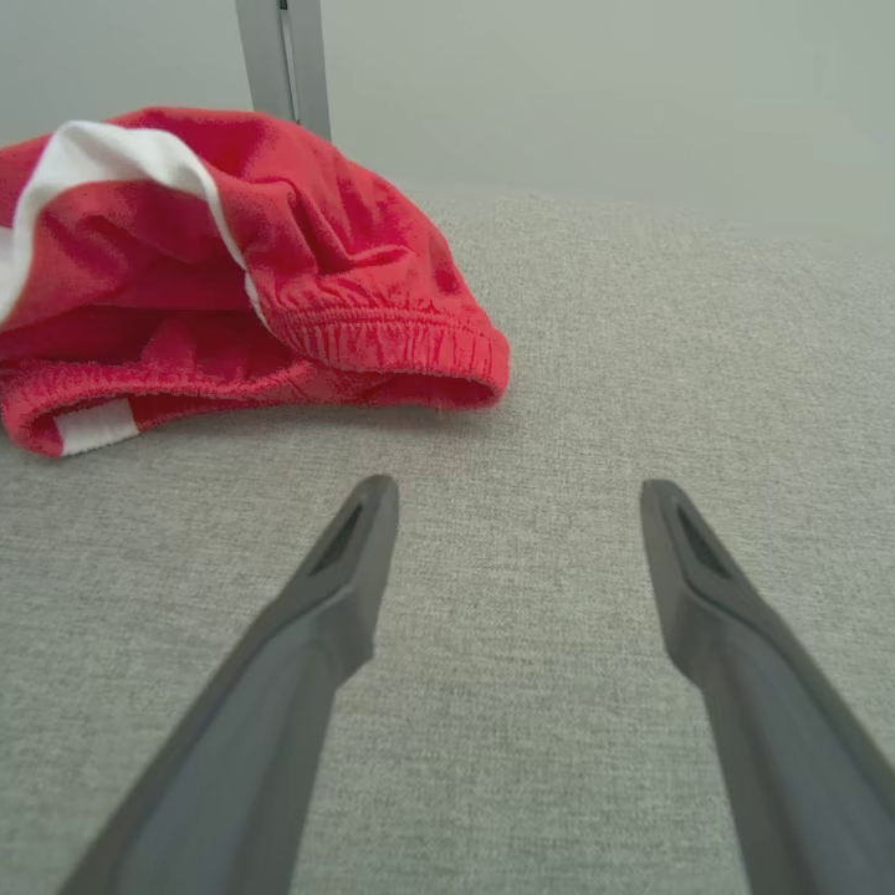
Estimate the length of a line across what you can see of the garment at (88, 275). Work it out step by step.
Real span ≈ 8.6 cm
Edges: (71, 121), (108, 444)
Span in the image = √((108 − 71)² + (444 − 121)²) = 325 px
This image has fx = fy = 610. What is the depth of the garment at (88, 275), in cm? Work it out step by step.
Distance from the camera = focal length × real span ÷ span in the image = 610 × 8.6 ÷ 325 = 16.1 cm
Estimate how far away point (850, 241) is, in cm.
36.5
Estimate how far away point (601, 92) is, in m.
0.583
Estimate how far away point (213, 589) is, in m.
0.151
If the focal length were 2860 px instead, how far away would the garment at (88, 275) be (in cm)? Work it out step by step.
Distance from the camera = focal length × real span ÷ span in the image = 2860 × 8.6 ÷ 325 = 75.7 cm
